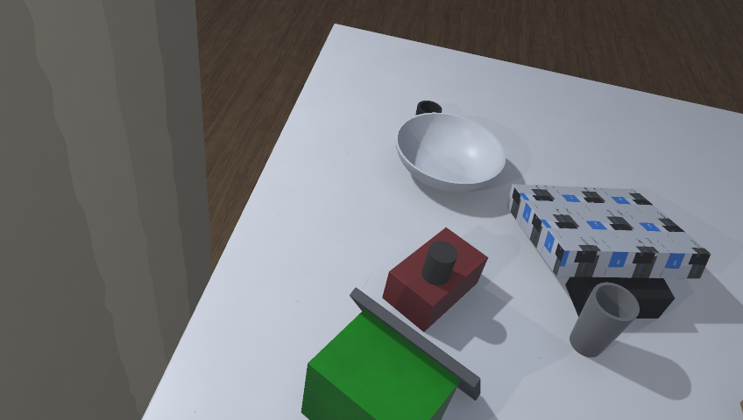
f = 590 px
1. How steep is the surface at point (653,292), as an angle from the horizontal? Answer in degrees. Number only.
0
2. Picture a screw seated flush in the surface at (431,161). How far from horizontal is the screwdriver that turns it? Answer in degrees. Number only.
90
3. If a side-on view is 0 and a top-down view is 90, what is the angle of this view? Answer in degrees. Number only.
44
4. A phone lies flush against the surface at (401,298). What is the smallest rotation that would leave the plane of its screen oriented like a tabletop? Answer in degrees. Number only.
90
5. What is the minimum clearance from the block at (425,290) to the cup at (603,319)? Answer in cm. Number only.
11.1
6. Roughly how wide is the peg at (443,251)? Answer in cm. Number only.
3.0
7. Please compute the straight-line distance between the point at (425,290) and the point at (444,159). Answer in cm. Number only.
28.1
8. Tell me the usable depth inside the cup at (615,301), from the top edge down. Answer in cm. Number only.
7.2
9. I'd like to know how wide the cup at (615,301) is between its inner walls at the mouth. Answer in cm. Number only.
4.1
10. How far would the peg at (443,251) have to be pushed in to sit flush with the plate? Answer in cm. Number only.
3.6
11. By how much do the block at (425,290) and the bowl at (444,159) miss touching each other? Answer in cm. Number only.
8.1
